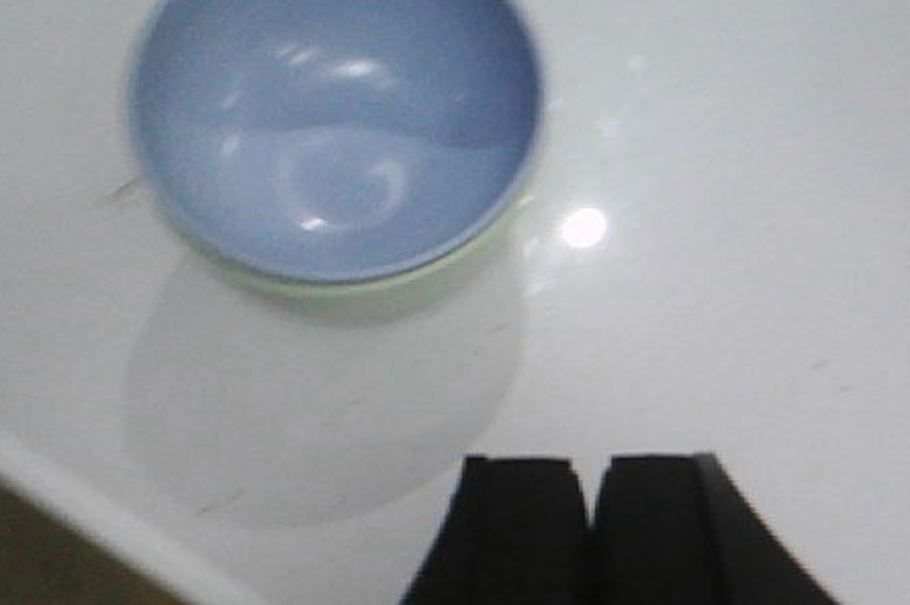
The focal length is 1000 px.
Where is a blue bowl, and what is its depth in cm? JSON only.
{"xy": [336, 99], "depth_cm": 39.2}
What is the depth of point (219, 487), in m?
0.339
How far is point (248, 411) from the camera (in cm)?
35.3
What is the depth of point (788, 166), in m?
0.424
